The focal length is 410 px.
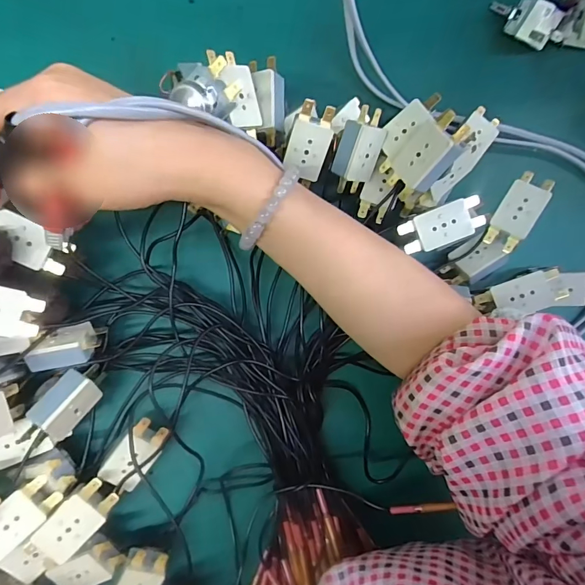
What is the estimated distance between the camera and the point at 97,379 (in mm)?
290

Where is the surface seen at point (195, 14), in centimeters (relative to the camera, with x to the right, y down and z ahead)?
(-8.0, -22.9, 34.1)

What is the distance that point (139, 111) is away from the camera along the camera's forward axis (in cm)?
19.9

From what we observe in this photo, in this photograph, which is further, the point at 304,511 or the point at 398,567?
the point at 304,511

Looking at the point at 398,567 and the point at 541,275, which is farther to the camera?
the point at 541,275

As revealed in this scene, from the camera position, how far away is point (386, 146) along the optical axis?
0.974 feet

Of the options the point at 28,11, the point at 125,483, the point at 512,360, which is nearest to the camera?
the point at 512,360

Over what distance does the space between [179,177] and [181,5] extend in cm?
21.5

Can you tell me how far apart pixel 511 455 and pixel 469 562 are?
8.4 centimetres

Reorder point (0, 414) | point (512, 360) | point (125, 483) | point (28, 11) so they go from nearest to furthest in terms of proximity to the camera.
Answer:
point (512, 360), point (0, 414), point (125, 483), point (28, 11)

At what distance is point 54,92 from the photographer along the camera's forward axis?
0.619 ft

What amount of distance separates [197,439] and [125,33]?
1.098 ft

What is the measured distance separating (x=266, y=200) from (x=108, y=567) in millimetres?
265

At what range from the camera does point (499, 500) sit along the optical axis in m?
0.208

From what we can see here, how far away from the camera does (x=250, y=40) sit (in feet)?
1.164

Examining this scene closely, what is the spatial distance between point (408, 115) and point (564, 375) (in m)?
0.192

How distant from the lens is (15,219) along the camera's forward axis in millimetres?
255

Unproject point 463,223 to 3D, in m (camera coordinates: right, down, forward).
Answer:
(0.122, -0.049, 0.294)

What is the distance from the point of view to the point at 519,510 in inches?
7.97

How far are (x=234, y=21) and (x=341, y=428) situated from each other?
13.70 inches

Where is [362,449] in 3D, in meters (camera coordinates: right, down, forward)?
(0.055, 0.125, 0.329)

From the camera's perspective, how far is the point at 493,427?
20.9 cm

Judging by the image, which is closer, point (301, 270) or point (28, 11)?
point (301, 270)
